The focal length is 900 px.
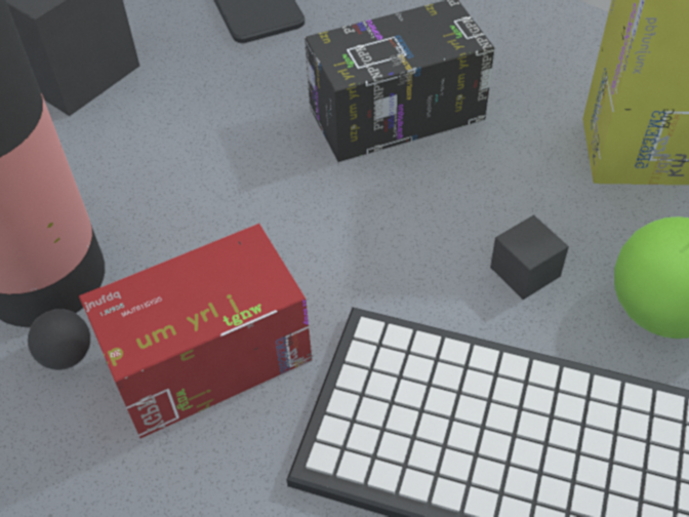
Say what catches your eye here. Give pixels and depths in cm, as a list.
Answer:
- cube (528, 256): 59.9 cm
- ball (58, 340): 56.7 cm
- box (398, 78): 66.1 cm

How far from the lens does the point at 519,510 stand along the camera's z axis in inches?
20.07

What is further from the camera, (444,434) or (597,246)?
(597,246)

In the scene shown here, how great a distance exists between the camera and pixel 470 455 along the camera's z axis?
20.91 inches

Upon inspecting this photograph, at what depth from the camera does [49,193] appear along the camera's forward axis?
0.545m

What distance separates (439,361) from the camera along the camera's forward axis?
575 millimetres

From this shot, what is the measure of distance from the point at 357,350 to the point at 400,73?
21.2 centimetres

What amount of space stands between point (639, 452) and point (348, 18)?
1.545ft

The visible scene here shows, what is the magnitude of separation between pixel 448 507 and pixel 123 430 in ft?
0.684

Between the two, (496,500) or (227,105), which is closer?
(496,500)

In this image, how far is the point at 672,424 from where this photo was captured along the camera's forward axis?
541mm

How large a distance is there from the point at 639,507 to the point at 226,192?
0.367 metres

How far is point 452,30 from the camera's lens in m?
0.686

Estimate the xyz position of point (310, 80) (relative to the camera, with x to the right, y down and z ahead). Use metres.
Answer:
(-0.027, -0.141, 0.712)

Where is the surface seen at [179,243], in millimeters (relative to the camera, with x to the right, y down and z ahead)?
(-121, -11, 659)

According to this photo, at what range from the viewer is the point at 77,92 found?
2.428ft

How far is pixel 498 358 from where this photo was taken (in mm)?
575

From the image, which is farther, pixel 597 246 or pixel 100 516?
pixel 597 246
